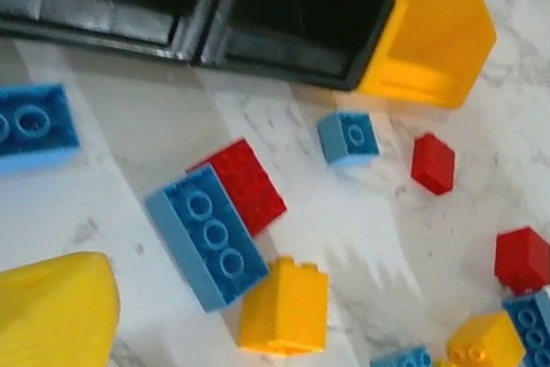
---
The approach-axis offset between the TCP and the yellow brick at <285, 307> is 12 centimeters.
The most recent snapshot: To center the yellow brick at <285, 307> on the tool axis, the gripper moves 3 centimeters to the left and 14 centimeters down.
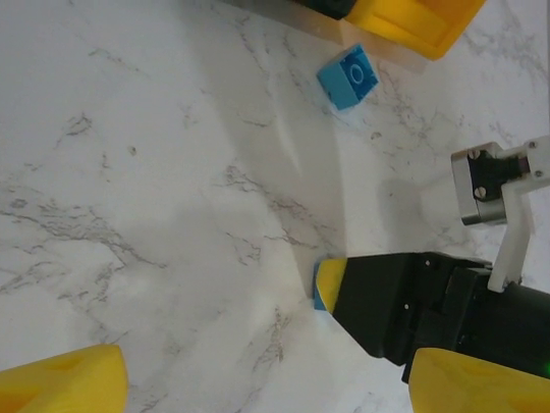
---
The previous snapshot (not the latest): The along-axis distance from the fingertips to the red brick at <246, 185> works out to 17 centimeters.
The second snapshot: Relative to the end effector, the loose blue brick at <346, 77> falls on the right.
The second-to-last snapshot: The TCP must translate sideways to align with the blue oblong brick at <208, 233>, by 7 centimeters to the left.
